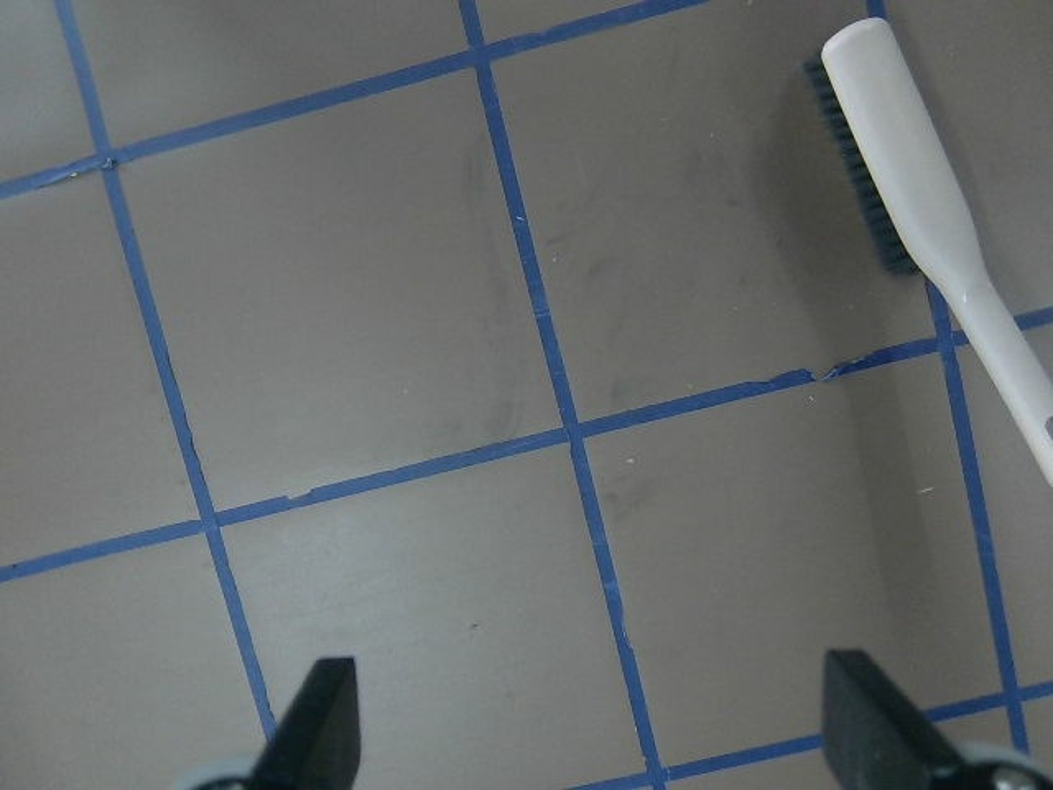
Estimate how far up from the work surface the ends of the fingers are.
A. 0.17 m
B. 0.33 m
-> B. 0.33 m
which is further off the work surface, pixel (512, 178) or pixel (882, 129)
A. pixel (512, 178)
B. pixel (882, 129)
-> B. pixel (882, 129)
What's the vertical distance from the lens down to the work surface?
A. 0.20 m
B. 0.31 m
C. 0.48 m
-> C. 0.48 m
